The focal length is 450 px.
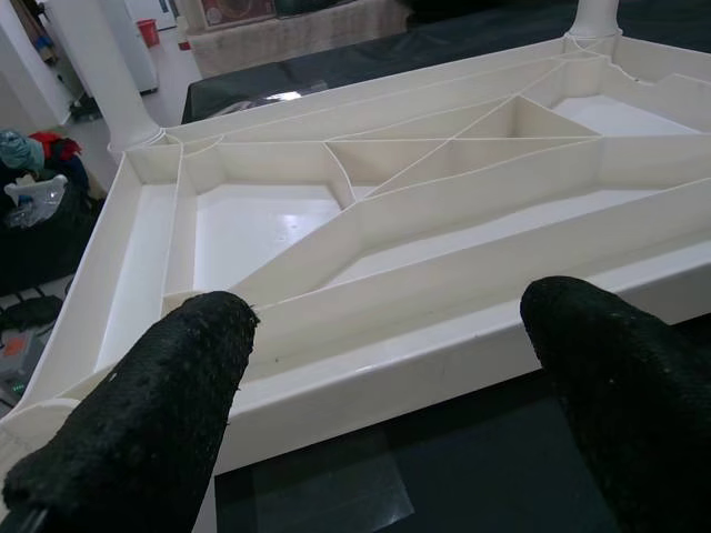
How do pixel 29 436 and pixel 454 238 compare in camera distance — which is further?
pixel 454 238

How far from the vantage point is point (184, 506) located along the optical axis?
0.067 metres

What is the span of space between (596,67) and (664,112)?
72mm

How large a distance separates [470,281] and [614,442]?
0.345 ft

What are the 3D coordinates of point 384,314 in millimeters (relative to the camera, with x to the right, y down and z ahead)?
(8, 19, 170)

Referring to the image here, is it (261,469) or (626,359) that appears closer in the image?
(626,359)

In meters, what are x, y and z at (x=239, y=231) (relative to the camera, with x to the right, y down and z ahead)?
(-0.070, -0.019, 0.257)

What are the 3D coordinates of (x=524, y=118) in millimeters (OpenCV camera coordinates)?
(105, -96, 294)

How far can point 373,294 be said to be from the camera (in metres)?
0.167

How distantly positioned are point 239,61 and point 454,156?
0.963m

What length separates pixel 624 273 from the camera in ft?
0.566

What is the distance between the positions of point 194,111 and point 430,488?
1.799ft

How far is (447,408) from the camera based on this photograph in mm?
176

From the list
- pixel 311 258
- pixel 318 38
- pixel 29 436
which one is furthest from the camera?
pixel 318 38

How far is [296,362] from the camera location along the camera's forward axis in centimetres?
16.7

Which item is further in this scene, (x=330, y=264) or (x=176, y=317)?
(x=330, y=264)

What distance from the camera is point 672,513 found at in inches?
2.42

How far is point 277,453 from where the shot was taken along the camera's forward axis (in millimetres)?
169

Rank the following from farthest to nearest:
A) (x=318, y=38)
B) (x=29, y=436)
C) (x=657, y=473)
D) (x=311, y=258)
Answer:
(x=318, y=38)
(x=311, y=258)
(x=29, y=436)
(x=657, y=473)

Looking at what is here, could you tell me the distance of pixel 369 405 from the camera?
16.3 centimetres

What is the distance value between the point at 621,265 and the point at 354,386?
0.115 meters

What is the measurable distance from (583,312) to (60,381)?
0.171 metres

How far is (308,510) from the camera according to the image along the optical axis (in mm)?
159
